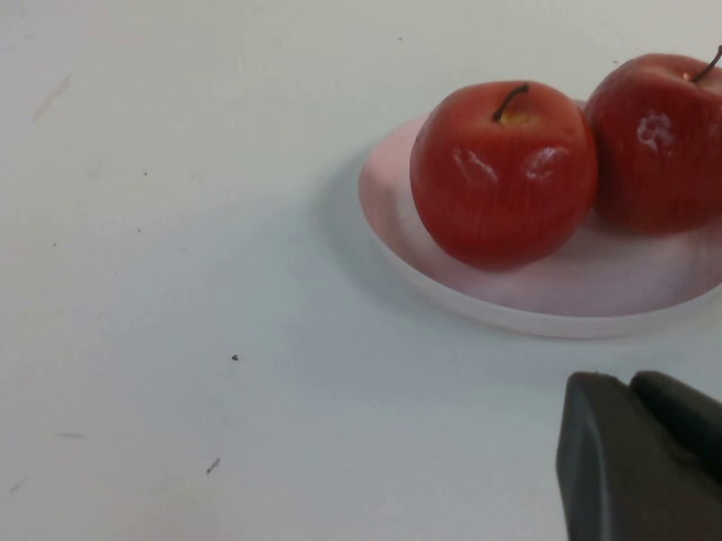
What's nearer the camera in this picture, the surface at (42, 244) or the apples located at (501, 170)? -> The apples located at (501, 170).
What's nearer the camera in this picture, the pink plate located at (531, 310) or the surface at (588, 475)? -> The surface at (588, 475).
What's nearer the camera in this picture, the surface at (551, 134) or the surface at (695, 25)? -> The surface at (551, 134).
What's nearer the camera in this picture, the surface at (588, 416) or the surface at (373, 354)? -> The surface at (588, 416).
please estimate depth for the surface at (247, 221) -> 35.2 cm.
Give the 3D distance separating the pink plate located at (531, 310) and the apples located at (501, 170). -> 6.7 cm.
